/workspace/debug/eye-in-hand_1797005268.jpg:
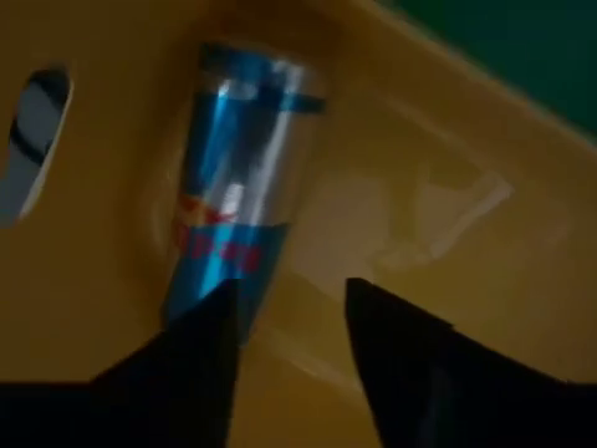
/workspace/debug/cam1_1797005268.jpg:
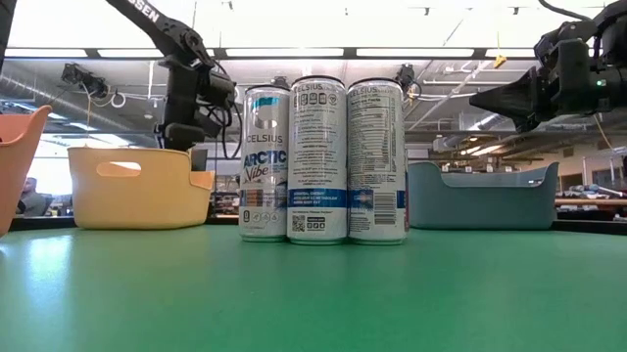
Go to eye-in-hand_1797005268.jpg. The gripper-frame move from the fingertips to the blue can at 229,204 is 1.9 cm to the left, 0.8 cm up and 6.3 cm forward.
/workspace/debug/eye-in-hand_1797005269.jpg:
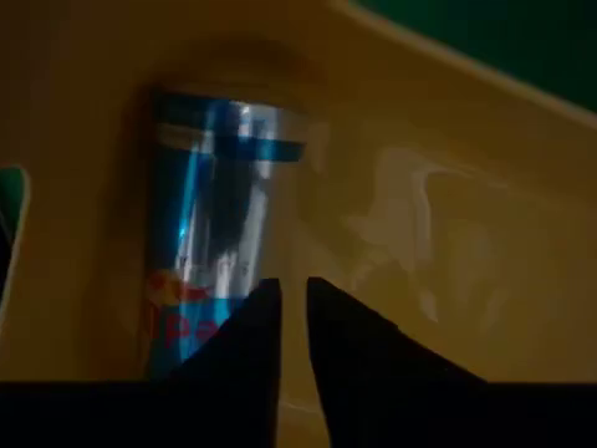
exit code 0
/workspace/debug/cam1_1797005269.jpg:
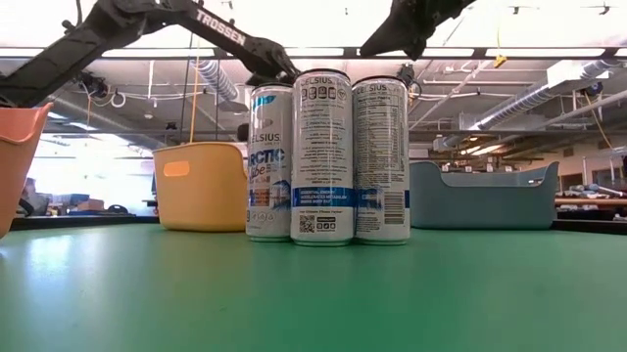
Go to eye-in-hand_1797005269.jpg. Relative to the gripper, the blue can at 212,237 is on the left.
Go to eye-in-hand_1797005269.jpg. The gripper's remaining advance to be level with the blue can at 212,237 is 2.8 cm.
